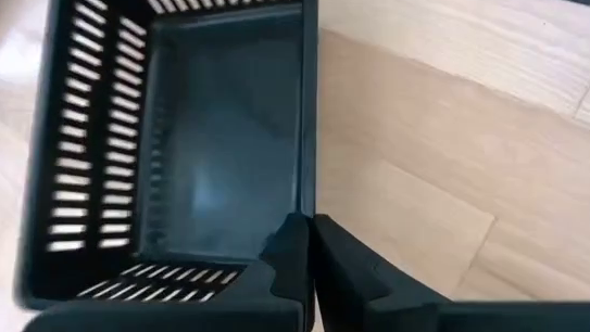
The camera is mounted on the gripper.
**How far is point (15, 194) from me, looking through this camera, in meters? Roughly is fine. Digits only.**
0.20

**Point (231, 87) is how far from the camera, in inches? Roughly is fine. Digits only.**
7

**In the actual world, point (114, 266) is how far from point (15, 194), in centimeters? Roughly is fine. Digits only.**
11

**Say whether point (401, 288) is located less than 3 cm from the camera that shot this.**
Nope.

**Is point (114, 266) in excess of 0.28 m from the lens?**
Nope.

